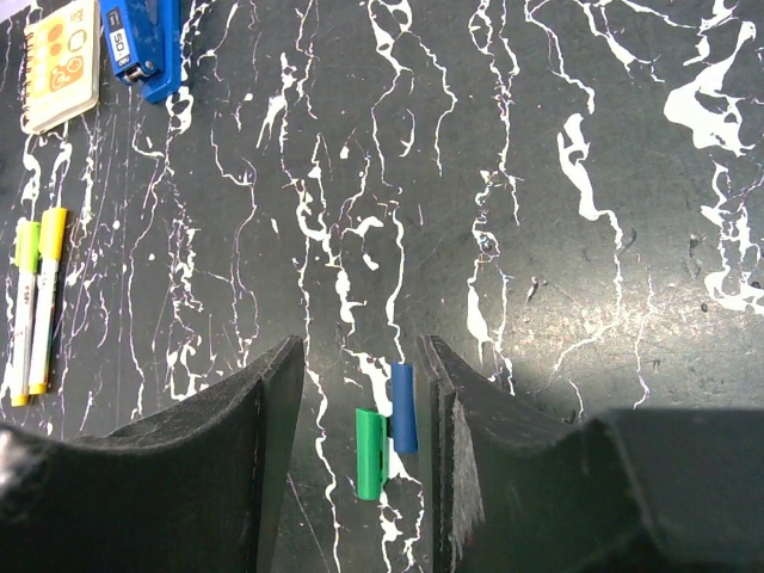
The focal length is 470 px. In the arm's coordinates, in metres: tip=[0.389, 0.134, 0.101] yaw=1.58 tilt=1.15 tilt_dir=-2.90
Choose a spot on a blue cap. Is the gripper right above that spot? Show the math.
Blue cap: pixel (404, 407)
Going straight down, the gripper lands at: (441, 360)
Offset right in the image ≈ -0.015 m
Offset up in the image ≈ -0.022 m
Image right, in the arm's axes = (cos(yaw), sin(yaw)) = (cos(1.58), sin(1.58)) = (-0.009, 1.000)
Image up, in the arm's axes = (-sin(yaw), cos(yaw)) = (-1.000, -0.009)
Move = offset right × image right + offset up × image up = -0.015 × (-0.009, 1.000) + (-0.022) × (-1.000, -0.009) = (0.022, -0.015) m
Target = tip + move = (0.389, 0.134) + (0.022, -0.015) = (0.411, 0.119) m
Distance to move = √(0.022² + (-0.015)²) = 0.027 m
Lined up (within 0.02 m)? 0.027 ≥ 0.02, so no
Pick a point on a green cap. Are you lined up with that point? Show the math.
Green cap: pixel (371, 454)
Going straight down, the gripper lands at: (441, 360)
Offset right in the image ≈ -0.033 m
Offset up in the image ≈ -0.044 m
Image right, in the arm's axes = (cos(yaw), sin(yaw)) = (cos(1.58), sin(1.58)) = (-0.009, 1.000)
Image up, in the arm's axes = (-sin(yaw), cos(yaw)) = (-1.000, -0.009)
Move = offset right × image right + offset up × image up = -0.033 × (-0.009, 1.000) + (-0.044) × (-1.000, -0.009) = (0.044, -0.033) m
Target = tip + move = (0.389, 0.134) + (0.044, -0.033) = (0.433, 0.101) m
Distance to move = √(0.044² + (-0.033)²) = 0.055 m
Lined up (within 0.02 m)? 0.055 ≥ 0.02, so no
